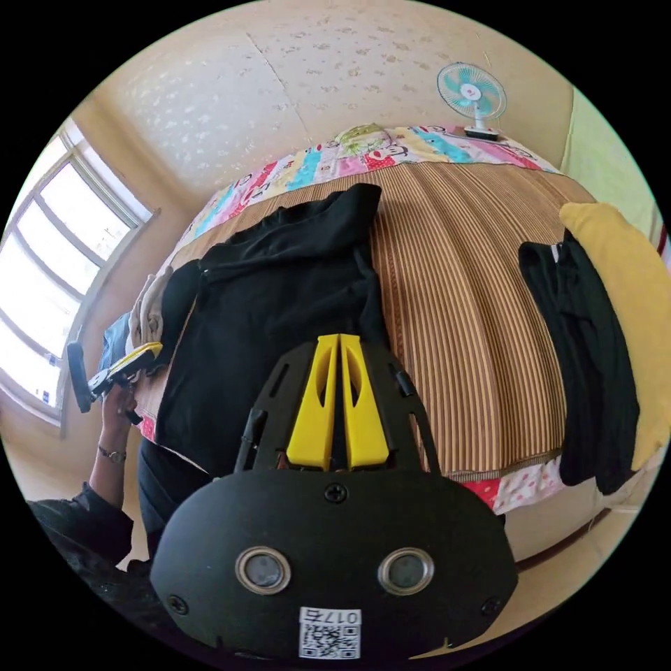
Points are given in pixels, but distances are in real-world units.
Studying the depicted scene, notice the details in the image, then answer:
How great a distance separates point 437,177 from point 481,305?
513mm

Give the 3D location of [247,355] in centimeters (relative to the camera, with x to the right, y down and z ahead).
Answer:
(-16.4, 2.6, 34.5)

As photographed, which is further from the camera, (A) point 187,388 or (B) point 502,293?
(A) point 187,388

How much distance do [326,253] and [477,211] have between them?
0.402 m

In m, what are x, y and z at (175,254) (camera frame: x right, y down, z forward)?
(-1.053, -0.575, 0.951)

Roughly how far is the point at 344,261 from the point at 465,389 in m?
0.306

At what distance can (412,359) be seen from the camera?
0.869 feet

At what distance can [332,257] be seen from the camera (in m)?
0.374

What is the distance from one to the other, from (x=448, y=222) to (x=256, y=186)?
1.172m

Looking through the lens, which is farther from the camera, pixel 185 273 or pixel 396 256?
pixel 185 273

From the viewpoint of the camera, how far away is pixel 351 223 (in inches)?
13.85

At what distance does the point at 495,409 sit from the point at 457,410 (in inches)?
2.23

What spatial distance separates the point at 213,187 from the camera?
126.3 cm

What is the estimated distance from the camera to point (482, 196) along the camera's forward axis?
0.362 metres

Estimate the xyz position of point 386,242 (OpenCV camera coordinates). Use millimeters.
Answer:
(110, -210, 378)

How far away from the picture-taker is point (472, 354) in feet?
0.786

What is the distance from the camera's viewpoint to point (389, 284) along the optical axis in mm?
331

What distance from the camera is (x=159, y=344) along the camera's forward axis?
429 millimetres

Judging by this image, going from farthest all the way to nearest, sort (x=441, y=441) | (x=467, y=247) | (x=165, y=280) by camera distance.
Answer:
(x=165, y=280)
(x=467, y=247)
(x=441, y=441)

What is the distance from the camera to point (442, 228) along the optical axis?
351 mm

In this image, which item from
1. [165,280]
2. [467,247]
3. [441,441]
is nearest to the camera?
[441,441]

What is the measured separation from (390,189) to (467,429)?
2.114 feet

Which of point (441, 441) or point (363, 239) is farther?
point (363, 239)
